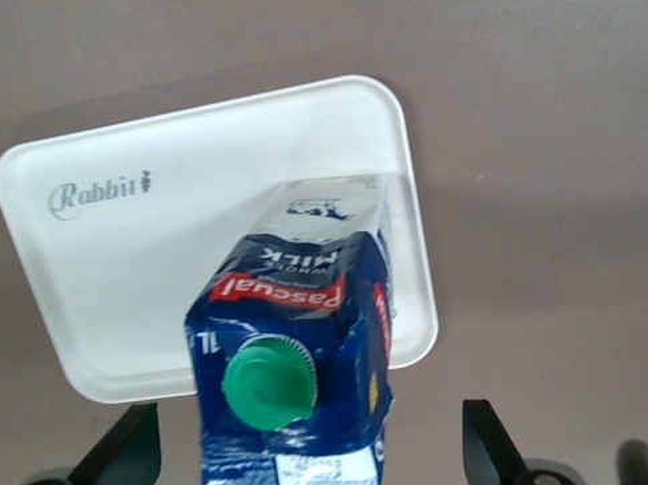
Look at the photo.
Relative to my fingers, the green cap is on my left.
